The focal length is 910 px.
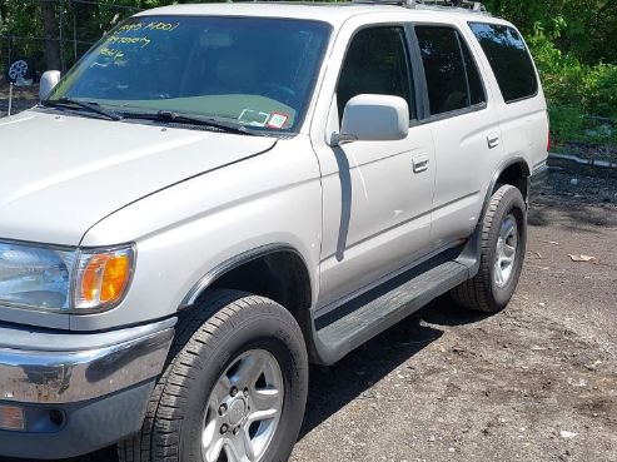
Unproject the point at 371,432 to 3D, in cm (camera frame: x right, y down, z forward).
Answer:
(31, 101, 458)

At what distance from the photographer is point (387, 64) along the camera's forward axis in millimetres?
4961

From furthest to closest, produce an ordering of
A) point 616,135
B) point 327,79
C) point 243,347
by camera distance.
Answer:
point 616,135 > point 327,79 > point 243,347

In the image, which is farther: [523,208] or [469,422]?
[523,208]

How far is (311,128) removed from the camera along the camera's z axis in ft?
13.6

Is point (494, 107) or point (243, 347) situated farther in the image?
point (494, 107)

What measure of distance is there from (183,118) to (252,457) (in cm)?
157

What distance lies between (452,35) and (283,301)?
8.26 feet

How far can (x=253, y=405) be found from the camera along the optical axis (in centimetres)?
377

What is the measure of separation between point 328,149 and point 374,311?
967 millimetres

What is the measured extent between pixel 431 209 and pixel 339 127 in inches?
43.9

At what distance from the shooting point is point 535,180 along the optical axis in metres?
6.79

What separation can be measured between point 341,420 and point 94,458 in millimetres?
1270

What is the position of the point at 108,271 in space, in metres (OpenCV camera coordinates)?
(-0.68, 0.14, 3.08)

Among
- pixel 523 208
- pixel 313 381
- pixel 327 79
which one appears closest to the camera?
pixel 327 79

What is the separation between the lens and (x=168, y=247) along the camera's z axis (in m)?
3.25

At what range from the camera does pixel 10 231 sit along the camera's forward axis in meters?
3.08

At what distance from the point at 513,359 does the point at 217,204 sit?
2.83 metres

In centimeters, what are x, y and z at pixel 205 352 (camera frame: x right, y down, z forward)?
(-38, 45, 334)

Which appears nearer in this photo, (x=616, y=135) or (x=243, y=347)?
(x=243, y=347)

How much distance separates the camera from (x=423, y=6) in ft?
19.2

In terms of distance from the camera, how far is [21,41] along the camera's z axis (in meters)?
21.5

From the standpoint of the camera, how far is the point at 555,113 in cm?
1406
